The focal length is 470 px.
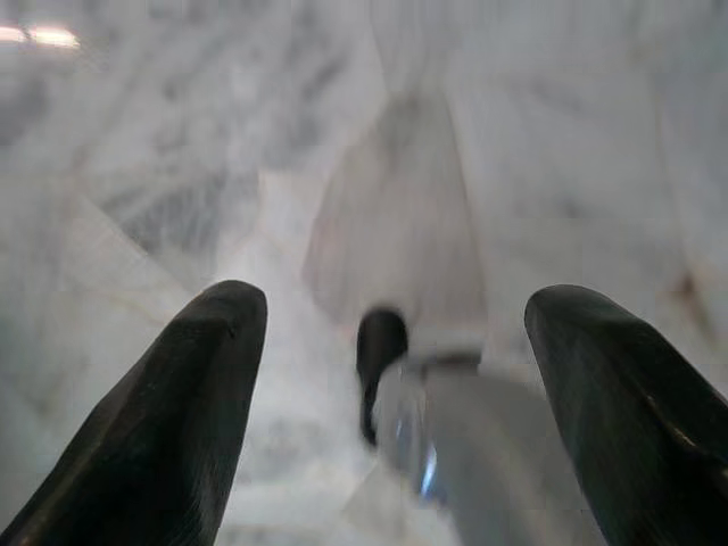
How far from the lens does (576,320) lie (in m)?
0.083

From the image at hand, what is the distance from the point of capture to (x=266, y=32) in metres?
0.660

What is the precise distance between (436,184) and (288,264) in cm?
23.9

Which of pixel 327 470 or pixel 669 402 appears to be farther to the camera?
pixel 327 470

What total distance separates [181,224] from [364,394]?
0.344 meters

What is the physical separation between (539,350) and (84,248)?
68.8 centimetres

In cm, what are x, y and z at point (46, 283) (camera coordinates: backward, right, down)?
(-63.1, -44.4, 1.4)

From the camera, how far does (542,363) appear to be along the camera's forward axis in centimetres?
9.9

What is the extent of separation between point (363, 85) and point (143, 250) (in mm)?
388

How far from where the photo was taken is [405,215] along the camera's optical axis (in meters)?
0.658

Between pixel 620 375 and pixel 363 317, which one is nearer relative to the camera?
pixel 620 375

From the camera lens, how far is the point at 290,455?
24.85 inches

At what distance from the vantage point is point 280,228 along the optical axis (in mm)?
647

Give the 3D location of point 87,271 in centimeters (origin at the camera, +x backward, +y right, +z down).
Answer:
(-63.4, -38.9, -0.3)

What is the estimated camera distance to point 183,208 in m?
0.642

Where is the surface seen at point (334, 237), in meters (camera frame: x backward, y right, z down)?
(-0.650, -0.047, -0.051)

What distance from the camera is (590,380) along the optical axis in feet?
0.250

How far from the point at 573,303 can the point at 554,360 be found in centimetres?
1.2

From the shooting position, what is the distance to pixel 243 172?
2.128 feet

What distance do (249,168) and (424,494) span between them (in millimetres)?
512
